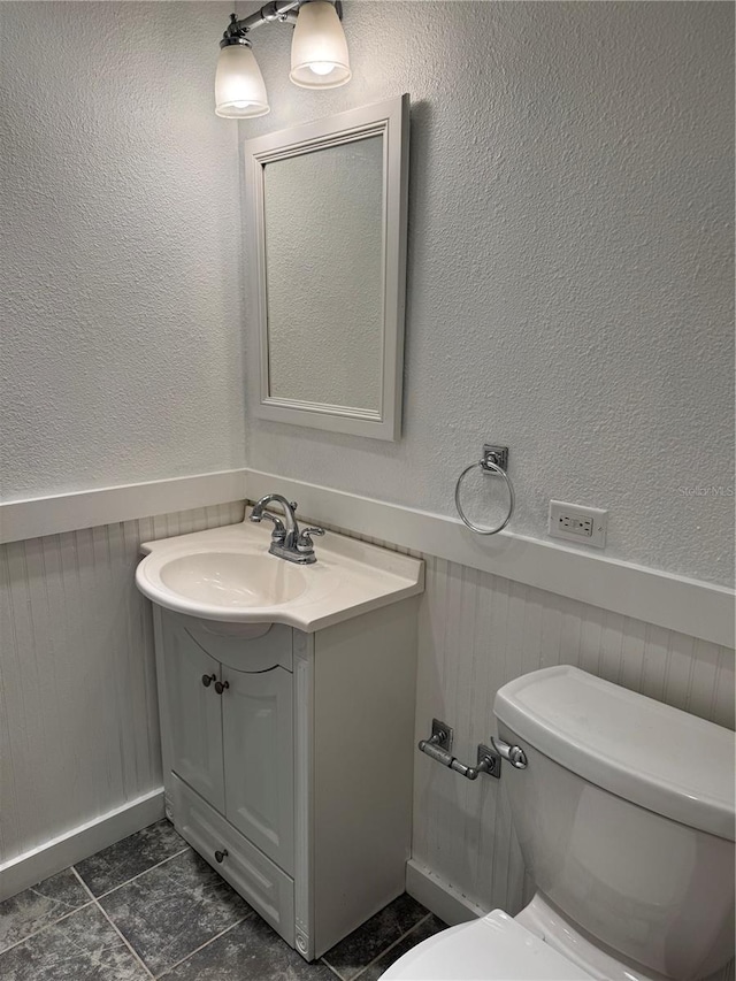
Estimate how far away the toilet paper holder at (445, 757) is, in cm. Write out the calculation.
Edge pixels: (422, 740), (499, 779)
Physical span ≈ 18.4 cm
Apparent span = √((499 - 422)² + (779 - 740)²) = 86 px
Focal length ≈ 690 px
Distance = focal length × physical span / apparent span = 690 × 18.4 / 86 = 147.6 cm
